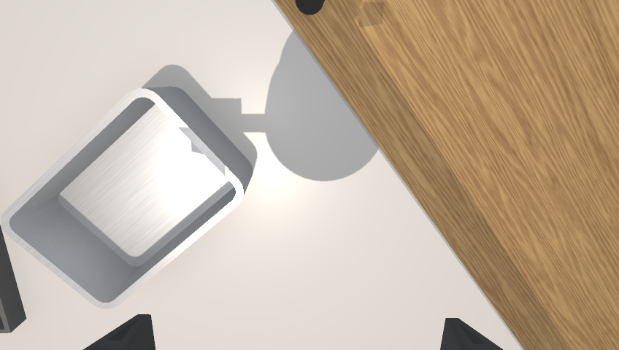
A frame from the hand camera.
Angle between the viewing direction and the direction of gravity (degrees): 16
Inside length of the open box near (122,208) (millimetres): 128
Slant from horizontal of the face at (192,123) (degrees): 90
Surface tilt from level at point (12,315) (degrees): 90
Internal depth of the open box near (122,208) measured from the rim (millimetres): 48
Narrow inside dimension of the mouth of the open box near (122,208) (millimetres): 84
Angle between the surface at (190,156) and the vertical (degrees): 90
